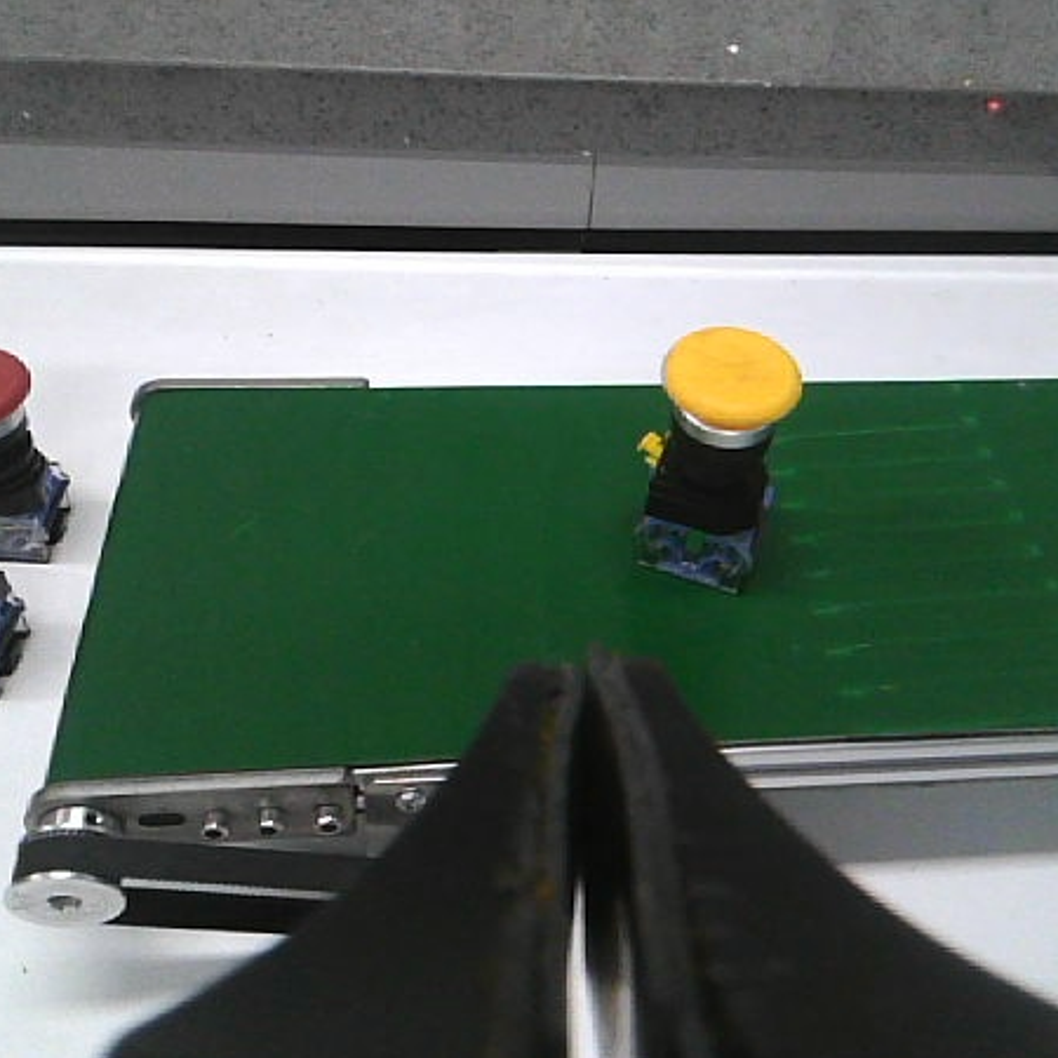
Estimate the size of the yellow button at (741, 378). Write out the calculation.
Actual size ≈ 3.7 cm
Edge pixels: (664, 378), (800, 378)
Size in the image = 800 - 664 = 136 px
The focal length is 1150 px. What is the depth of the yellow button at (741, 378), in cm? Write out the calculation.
Depth = focal length · actual size / size in the image = 1150 · 3.7 / 136 = 31.3 cm
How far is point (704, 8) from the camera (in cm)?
57.6
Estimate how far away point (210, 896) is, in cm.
29.8
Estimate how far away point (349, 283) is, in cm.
55.8
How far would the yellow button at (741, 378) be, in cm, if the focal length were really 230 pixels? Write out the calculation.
Depth = focal length · actual size / size in the image = 230 · 3.7 / 136 = 6.3 cm
